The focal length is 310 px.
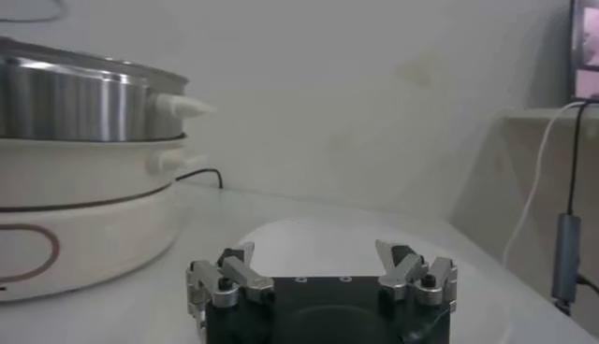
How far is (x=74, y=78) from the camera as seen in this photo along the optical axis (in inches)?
10.21

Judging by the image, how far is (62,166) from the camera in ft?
0.869

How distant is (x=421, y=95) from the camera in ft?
2.242

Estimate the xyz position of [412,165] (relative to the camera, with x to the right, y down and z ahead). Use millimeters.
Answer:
(255, -28, 713)

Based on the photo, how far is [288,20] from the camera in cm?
65.8

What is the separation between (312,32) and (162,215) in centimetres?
50.0

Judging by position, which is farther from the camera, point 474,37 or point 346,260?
point 474,37

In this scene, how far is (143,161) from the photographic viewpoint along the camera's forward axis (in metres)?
0.317

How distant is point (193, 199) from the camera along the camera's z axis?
0.619 meters

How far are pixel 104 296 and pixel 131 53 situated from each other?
580 millimetres

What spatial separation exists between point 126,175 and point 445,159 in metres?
0.647

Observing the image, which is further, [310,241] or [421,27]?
[421,27]

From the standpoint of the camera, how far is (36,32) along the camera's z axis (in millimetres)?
676

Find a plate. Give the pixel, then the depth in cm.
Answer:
[328,238], 48.9 cm

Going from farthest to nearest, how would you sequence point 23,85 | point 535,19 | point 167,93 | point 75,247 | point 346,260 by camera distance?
1. point 535,19
2. point 346,260
3. point 167,93
4. point 75,247
5. point 23,85

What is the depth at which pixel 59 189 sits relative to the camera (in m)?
0.268

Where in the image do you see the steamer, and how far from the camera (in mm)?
(74, 93), 262 mm

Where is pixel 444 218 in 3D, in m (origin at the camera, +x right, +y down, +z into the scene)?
(0.340, 0.097, 0.735)

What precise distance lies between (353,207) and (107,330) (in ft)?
1.796
